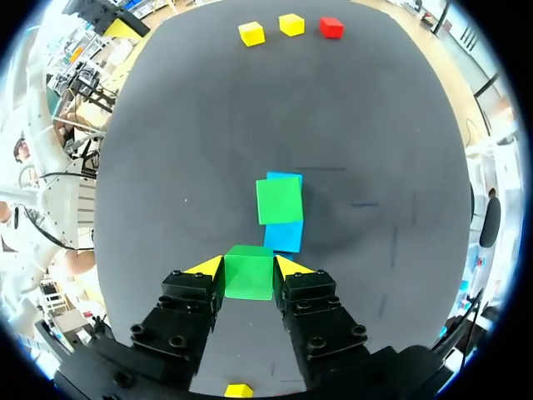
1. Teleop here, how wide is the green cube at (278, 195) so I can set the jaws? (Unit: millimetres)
Close to 29 millimetres.
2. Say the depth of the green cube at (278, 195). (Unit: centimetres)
Looks like 11.5 centimetres.
